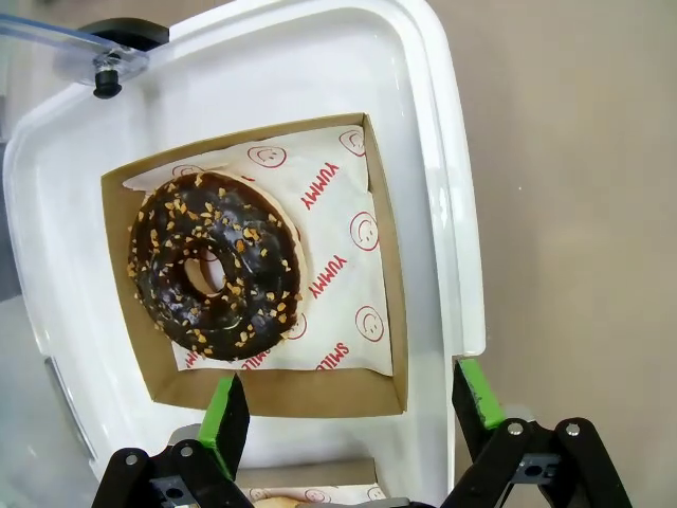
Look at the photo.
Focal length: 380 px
Prompt: how far away is the spot at (67, 260) from the spot at (430, 265)
[A] 24 centimeters
[B] 15 centimeters
[C] 10 centimeters
Response: [A]

Prompt: how far away is the spot at (73, 162) from the spot at (591, 352)
[A] 17 centimeters
[B] 34 centimeters
[C] 24 centimeters
[D] 48 centimeters
Response: [B]

Prompt: how far away is the spot at (364, 298) from the spot at (418, 250)
[A] 4 centimeters
[B] 6 centimeters
[C] 10 centimeters
[D] 16 centimeters
Response: [A]

